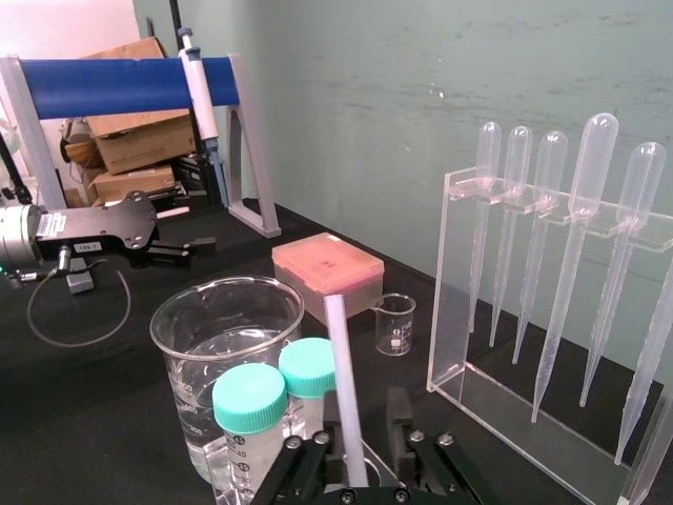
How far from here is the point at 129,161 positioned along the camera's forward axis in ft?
5.659

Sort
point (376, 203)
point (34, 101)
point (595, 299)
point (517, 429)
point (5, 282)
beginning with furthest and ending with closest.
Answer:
1. point (376, 203)
2. point (595, 299)
3. point (5, 282)
4. point (34, 101)
5. point (517, 429)

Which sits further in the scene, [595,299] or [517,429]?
[595,299]

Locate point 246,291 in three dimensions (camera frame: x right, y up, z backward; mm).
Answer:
(-67, -23, -295)

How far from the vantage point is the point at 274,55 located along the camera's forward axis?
3.851 feet

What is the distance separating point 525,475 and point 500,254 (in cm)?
15.1

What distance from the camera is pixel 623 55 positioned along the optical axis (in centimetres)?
51.9

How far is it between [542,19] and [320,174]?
0.684 metres

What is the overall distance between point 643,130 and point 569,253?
42.6 cm

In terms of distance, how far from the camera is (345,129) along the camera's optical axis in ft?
3.340

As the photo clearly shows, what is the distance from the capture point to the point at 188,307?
11.04 inches

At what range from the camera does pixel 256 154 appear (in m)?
0.636

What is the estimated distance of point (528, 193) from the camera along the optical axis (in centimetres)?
24.9

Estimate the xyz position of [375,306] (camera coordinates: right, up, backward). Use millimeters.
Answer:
(34, -45, -398)

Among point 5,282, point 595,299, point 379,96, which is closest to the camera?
point 5,282

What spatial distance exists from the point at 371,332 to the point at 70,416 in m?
0.277

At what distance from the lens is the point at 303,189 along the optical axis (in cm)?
127.0

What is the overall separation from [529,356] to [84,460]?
0.383 metres

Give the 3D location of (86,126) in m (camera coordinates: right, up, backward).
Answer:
(-1.182, 0.617, -1.909)

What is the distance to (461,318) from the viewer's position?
13.10 inches

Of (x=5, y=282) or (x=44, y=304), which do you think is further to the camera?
(x=5, y=282)

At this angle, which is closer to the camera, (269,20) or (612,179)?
(612,179)

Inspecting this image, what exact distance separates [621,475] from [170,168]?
1.834m
